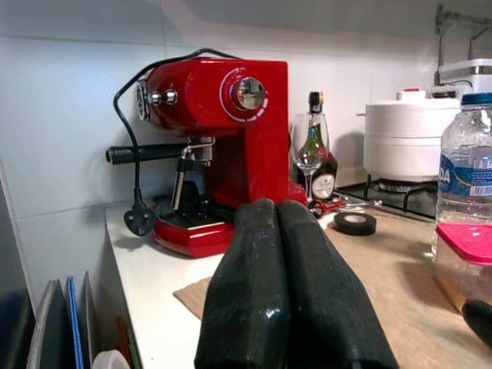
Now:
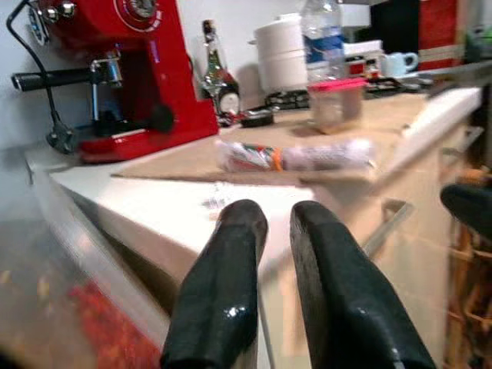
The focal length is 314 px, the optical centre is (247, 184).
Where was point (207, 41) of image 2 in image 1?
[312, 112]
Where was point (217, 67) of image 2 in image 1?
[317, 145]
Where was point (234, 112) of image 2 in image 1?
[327, 196]
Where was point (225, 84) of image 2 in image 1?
[323, 165]
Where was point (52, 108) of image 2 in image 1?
[136, 184]
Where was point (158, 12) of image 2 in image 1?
[265, 100]
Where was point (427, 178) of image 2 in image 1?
out of view
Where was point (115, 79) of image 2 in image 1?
[205, 159]
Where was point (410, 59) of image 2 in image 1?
out of view
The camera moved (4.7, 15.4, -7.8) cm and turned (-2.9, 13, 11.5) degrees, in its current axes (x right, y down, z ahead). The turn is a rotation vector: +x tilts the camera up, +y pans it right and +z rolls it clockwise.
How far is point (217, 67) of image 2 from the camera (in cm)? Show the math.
Same point in image 1: (317, 145)
Lens distortion: small
Without the rotation = (317, 145) rotated by (2.9, -13, -11.5) degrees = (235, 124)
Disparity in y = 124 - 67 = 57 px
Pixels from centre = 124 - 184 = -60 px
Depth = (focal length · move down - pixels from centre · move ahead) / disparity = (314 · 15.4 - (-60) · (-7.8)) / 57 = (4835.6 - 468) / 57 = 4367.6 / 57 = 76.6 cm
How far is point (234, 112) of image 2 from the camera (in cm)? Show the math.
Same point in image 1: (327, 196)
Lens distortion: small
Without the rotation = (327, 196) rotated by (2.9, -13, -11.5) degrees = (254, 171)
Disparity in y = 171 - 112 = 59 px
Pixels from centre = 171 - 184 = -13 px
Depth = (focal length · move down - pixels from centre · move ahead) / disparity = (314 · 15.4 - (-13) · (-7.8)) / 59 = (4835.6 - 101.4) / 59 = 4734.2 / 59 = 80.2 cm
